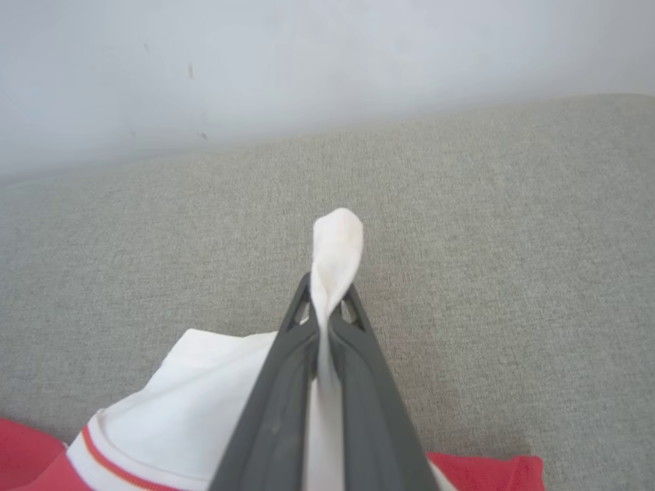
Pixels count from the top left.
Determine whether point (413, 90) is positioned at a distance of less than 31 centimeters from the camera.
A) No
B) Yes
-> A)
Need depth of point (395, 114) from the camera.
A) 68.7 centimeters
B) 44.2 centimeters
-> B)
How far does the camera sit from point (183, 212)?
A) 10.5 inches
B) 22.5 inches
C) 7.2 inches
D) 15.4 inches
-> A)
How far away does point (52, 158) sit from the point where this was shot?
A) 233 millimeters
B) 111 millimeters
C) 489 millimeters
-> C)
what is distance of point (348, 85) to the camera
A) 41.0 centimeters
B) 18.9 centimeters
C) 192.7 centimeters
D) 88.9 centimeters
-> A)
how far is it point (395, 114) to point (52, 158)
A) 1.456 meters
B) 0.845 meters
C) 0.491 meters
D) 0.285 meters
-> C)
